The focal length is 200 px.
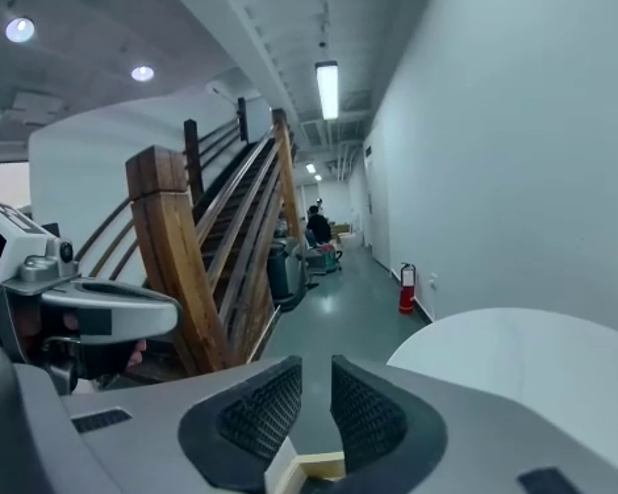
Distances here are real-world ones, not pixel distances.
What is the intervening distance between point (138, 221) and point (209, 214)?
14.96 inches

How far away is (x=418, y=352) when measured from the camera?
0.985 feet

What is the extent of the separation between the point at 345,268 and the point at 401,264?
4.384ft

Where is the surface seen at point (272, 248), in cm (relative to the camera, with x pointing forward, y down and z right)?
(206.2, 1.9, -37.7)

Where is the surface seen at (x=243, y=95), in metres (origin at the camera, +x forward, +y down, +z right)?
(4.780, -4.261, -1.833)

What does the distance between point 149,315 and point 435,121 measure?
5.096 ft

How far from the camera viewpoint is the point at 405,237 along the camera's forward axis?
1.96m

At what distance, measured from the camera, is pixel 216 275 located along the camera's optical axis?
0.93m

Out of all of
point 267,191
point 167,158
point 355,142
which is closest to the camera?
point 167,158

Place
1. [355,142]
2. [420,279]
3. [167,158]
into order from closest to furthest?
[167,158] < [420,279] < [355,142]

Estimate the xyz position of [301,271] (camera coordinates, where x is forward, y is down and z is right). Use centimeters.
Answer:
(247.8, 30.5, -9.1)

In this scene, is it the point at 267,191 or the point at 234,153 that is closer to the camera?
the point at 267,191

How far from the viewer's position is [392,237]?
2.48 metres

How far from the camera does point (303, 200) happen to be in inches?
221.30

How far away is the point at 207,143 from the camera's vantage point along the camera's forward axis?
3331mm

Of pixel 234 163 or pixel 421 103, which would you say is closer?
pixel 421 103

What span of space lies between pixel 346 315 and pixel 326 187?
4423mm

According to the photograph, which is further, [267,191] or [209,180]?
[209,180]

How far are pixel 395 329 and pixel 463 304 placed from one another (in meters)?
0.73

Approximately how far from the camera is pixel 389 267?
2.75 meters

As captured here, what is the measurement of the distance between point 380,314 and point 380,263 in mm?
1608

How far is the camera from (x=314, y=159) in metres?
4.86

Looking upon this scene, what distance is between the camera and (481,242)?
0.77 metres
